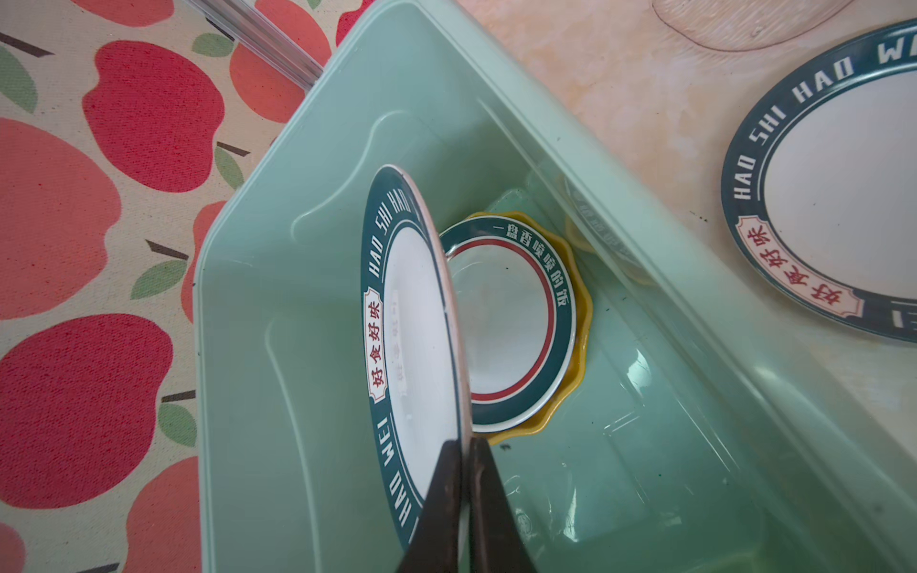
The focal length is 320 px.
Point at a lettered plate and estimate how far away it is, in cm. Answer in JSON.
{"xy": [819, 170], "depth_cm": 20.9}
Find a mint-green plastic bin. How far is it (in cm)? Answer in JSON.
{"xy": [708, 458], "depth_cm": 21.4}
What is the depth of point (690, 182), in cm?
25.2
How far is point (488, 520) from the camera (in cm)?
6.3
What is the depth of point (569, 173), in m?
0.11
